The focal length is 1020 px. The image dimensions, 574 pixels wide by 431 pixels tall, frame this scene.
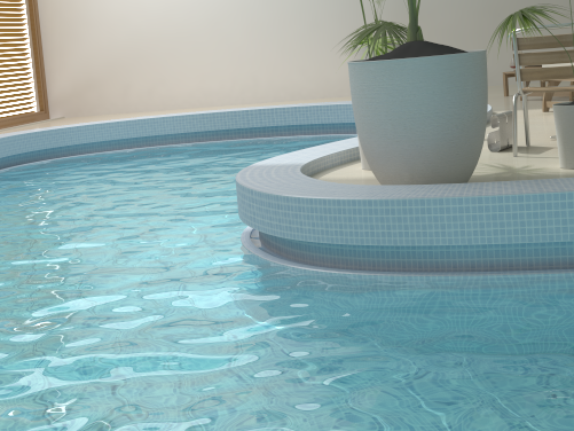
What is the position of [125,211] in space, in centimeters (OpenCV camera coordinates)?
(-109, -3, 678)

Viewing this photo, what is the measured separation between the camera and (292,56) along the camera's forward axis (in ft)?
44.1

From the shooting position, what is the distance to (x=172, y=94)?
13874 millimetres

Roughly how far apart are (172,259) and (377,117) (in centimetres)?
124

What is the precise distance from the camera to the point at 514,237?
4221mm

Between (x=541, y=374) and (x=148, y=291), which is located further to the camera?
(x=148, y=291)

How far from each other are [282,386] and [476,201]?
4.89 feet

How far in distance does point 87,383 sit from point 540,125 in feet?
16.9

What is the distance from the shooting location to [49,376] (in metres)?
3.34

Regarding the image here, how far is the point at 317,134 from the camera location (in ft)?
36.6

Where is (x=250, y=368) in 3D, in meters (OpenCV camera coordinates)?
(-0.12, 0.49, 3.29)

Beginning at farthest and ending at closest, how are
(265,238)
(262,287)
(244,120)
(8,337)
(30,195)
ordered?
1. (244,120)
2. (30,195)
3. (265,238)
4. (262,287)
5. (8,337)

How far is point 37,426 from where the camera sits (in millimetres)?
2888

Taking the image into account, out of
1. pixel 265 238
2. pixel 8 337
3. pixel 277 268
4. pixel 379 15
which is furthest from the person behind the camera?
pixel 379 15

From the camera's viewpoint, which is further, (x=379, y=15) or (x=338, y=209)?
(x=379, y=15)

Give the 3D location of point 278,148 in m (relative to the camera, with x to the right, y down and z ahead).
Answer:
(-0.08, -0.66, 10.07)

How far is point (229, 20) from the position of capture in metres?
13.5

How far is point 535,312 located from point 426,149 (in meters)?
1.25

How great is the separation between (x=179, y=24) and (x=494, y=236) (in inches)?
397

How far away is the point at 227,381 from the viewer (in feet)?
10.4

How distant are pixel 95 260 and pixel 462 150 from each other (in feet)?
6.28

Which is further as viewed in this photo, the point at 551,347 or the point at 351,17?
the point at 351,17

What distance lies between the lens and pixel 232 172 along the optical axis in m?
8.44
